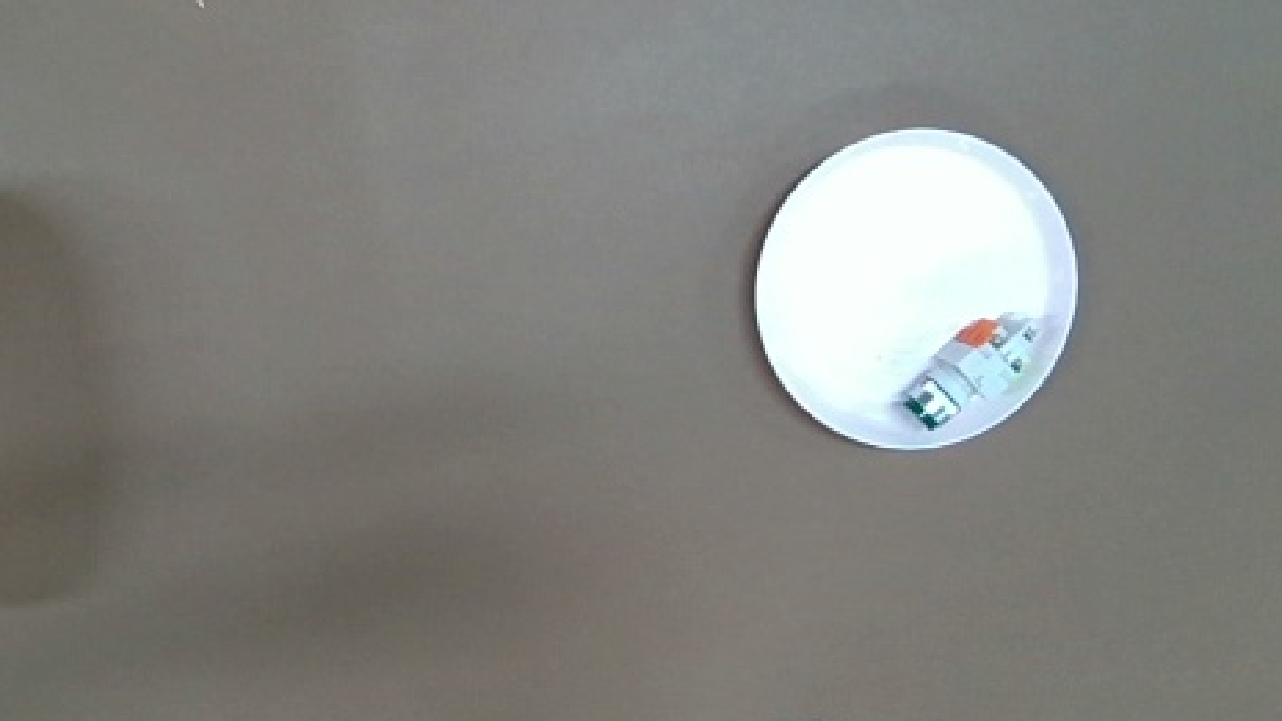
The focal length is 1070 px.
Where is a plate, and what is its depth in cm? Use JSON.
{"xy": [921, 236], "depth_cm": 62.4}
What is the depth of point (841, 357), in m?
0.634
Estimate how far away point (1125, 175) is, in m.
0.620
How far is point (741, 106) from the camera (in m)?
0.619
